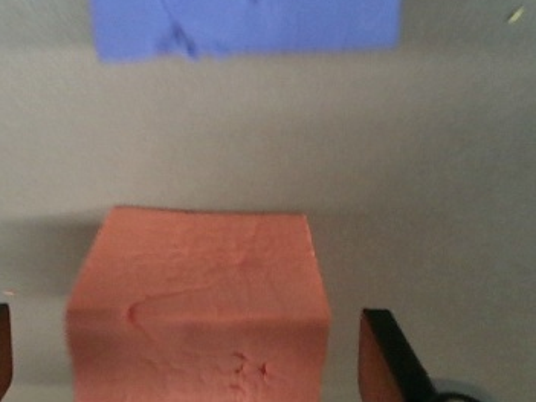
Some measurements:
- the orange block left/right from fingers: right by 0.5 cm
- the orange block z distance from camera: 13.7 cm
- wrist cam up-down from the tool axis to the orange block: up by 1.8 cm
